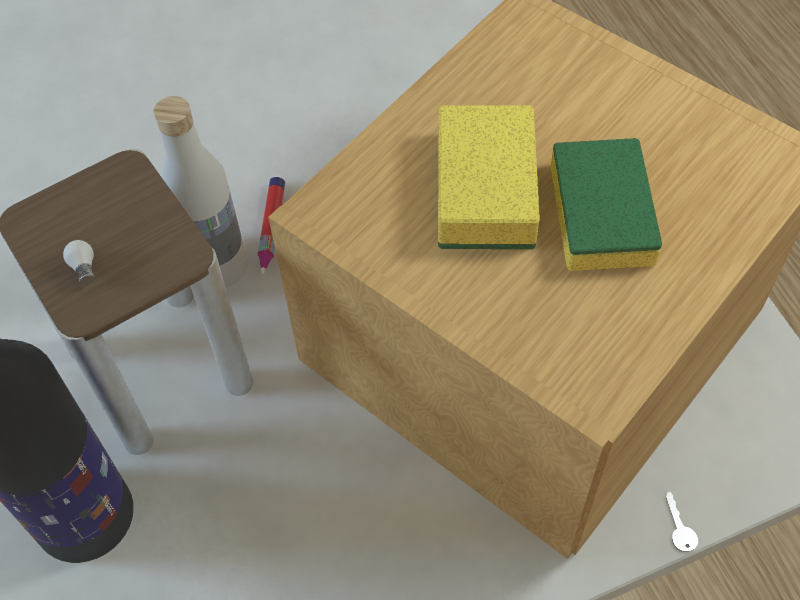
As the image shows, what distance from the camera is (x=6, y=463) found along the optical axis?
0.768m

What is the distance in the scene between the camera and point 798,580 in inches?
67.80

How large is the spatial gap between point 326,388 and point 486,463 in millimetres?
193

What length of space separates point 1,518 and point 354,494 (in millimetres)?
312

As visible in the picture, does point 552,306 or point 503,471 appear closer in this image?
point 552,306

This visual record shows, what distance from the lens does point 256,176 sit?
116.5cm

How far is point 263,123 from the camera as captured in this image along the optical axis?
1.204 meters

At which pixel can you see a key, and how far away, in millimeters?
(681, 531), 943 millimeters

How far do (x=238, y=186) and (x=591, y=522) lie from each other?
1.693ft

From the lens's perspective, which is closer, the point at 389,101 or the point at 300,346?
the point at 300,346

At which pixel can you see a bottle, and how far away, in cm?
(200, 186), 96.4 cm

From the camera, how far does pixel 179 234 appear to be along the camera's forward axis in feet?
2.846

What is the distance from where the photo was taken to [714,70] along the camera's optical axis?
2298 mm

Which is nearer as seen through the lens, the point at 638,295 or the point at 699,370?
the point at 638,295

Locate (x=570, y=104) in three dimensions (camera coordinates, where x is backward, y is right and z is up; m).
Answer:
(-0.906, 0.141, 0.162)

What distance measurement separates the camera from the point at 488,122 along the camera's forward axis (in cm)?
85.0

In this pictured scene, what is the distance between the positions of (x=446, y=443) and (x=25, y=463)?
34.4 centimetres

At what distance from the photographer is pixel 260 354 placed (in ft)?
3.443

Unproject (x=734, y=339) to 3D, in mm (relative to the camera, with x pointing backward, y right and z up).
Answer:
(-1010, 308, -36)
